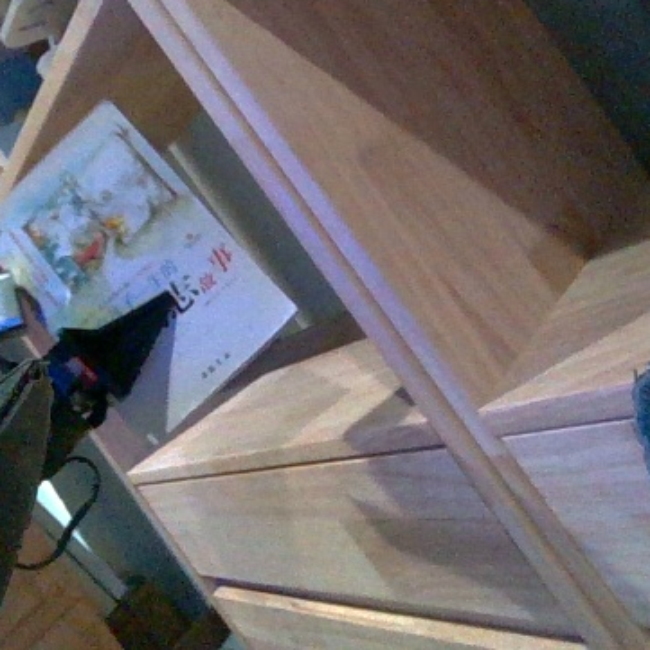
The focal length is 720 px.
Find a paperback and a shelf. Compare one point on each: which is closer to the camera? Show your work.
Paperback: pixel (137, 261), depth ≈ 49.6 cm
Shelf: pixel (297, 144), depth ≈ 38.2 cm
Compare the depths: 38.2 < 49.6
Closer: shelf
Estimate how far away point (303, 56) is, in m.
0.407
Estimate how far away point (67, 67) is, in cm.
48.9
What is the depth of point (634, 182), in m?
0.563
